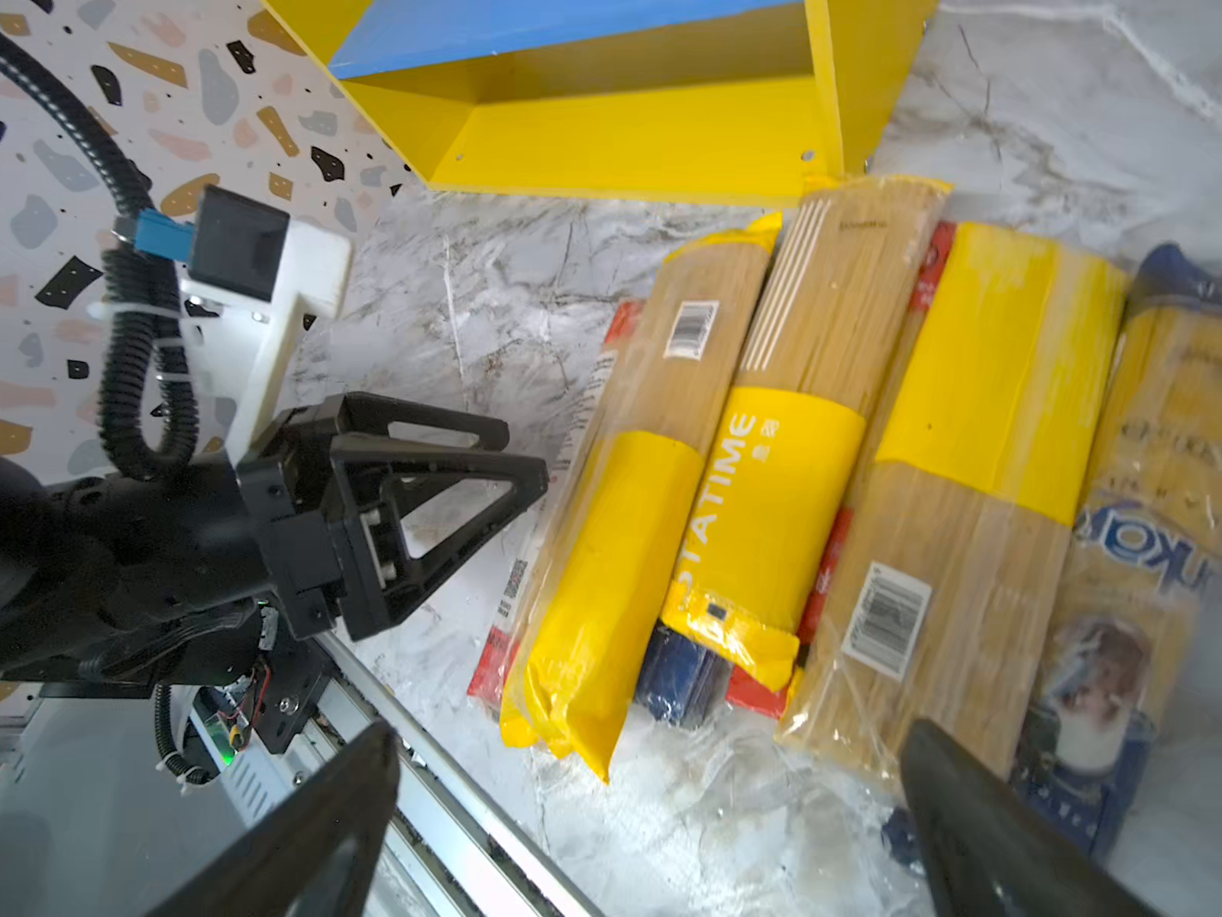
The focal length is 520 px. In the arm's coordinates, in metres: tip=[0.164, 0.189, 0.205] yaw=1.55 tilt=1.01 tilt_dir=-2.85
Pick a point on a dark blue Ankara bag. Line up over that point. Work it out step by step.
Dark blue Ankara bag: at (1182, 476)
Going straight down, the gripper lands at: (797, 737)
Error right in the picture ≈ 0.158 m
Error up in the picture ≈ 0.084 m
Picture right, in the arm's axes = (cos(yaw), sin(yaw)) = (cos(1.55), sin(1.55)) = (0.021, 1.000)
Picture up, in the arm's axes = (-sin(yaw), cos(yaw)) = (-1.000, 0.021)
Move = error right * picture right + error up * picture up = 0.158 * (0.021, 1.000) + 0.084 * (-1.000, 0.021) = (-0.081, 0.160) m
Target = tip + move = (0.164, 0.189) + (-0.081, 0.160) = (0.083, 0.349) m
Length of the move = sqrt((-0.081)^2 + 0.160^2) = 0.179 m
Lined up before the move (within 0.02 m)? 0.179 >= 0.02, so no
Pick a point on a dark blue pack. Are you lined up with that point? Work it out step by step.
Dark blue pack: at (674, 675)
Going straight down, the gripper lands at: (797, 737)
Error right in the picture ≈ -0.062 m
Error up in the picture ≈ 0.026 m
Picture right, in the arm's axes = (cos(yaw), sin(yaw)) = (cos(1.55), sin(1.55)) = (0.021, 1.000)
Picture up, in the arm's axes = (-sin(yaw), cos(yaw)) = (-1.000, 0.021)
Move = error right * picture right + error up * picture up = -0.062 * (0.021, 1.000) + 0.026 * (-1.000, 0.021) = (-0.027, -0.061) m
Target = tip + move = (0.164, 0.189) + (-0.027, -0.061) = (0.137, 0.128) m
Length of the move = sqrt((-0.027)^2 + (-0.061)^2) = 0.067 m
Lined up (within 0.02 m)? 0.067 >= 0.02, so no
